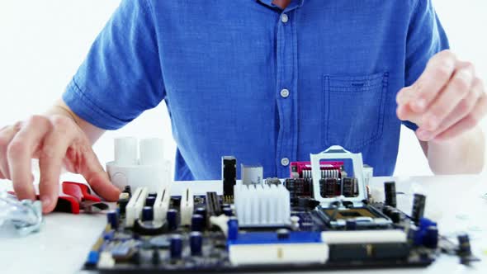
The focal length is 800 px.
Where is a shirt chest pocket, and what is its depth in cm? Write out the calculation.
Location: (353, 110)
Endpoints: (341, 145), (366, 75)
Size in pixels = sqrt((366 - 341)**2 + (145 - 75)**2) = 74 px
True size ~ 11.0 cm
Depth = focal length * true size / size in pixels = 800 * 11.0 / 74 = 118.9 cm
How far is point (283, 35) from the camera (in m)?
1.137
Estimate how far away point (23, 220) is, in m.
0.825
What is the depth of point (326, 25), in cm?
115.2
